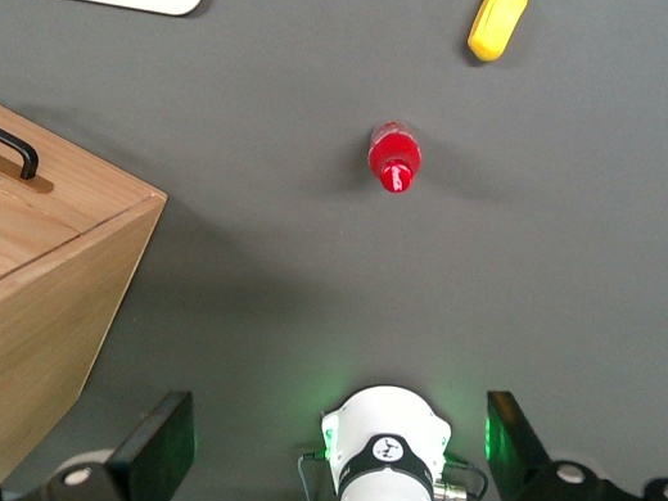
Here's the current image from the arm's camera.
1. Distance of the bottle from the lens? Answer in centimetres. Tell me briefly.
Close to 41.2 centimetres.
2. What's the z-distance of the surface at (333,134) from the camera? Answer in centimetres. Tell me briefly.
Approximately 58.7 centimetres.
